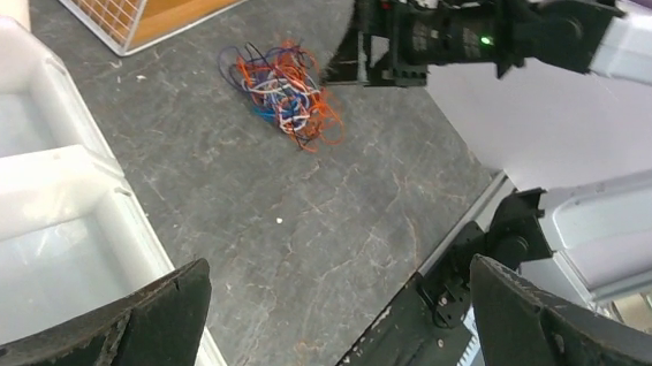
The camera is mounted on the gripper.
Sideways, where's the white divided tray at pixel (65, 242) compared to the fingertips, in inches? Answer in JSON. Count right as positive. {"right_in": -8.3}
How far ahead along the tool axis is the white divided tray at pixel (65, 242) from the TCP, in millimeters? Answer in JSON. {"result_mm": 120}
